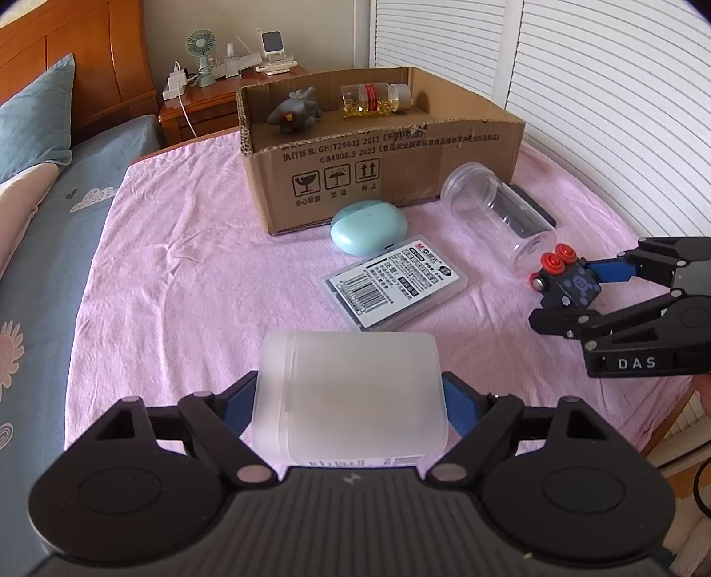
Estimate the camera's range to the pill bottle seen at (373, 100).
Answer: 0.36 m
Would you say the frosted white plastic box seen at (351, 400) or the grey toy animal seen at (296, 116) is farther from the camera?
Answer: The grey toy animal
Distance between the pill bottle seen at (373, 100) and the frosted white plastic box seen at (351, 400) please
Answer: 0.37 m
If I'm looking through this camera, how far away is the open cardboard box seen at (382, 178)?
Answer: 0.25 m
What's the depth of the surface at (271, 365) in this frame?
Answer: 0.14 m
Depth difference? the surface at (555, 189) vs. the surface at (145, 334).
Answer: 0.11 m
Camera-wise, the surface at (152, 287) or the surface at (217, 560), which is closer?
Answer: The surface at (217, 560)
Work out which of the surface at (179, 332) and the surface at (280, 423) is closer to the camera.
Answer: The surface at (280, 423)
